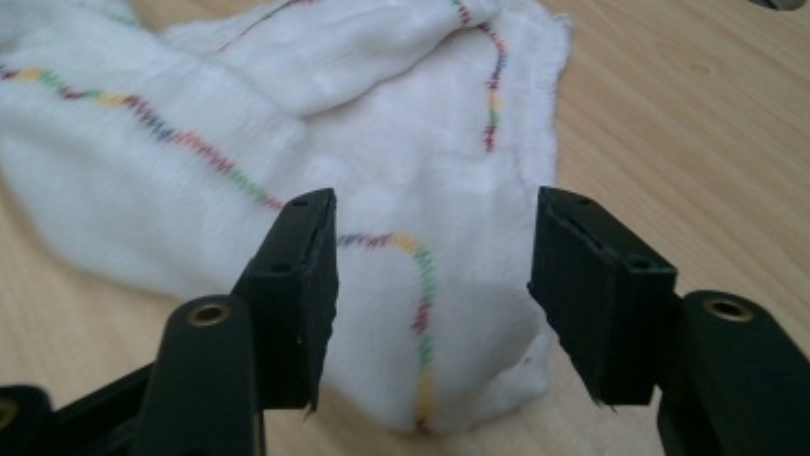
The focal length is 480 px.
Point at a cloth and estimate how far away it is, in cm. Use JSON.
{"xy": [368, 89], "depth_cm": 19.2}
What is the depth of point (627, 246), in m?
0.074
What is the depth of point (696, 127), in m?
0.209
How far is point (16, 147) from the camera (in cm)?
14.7
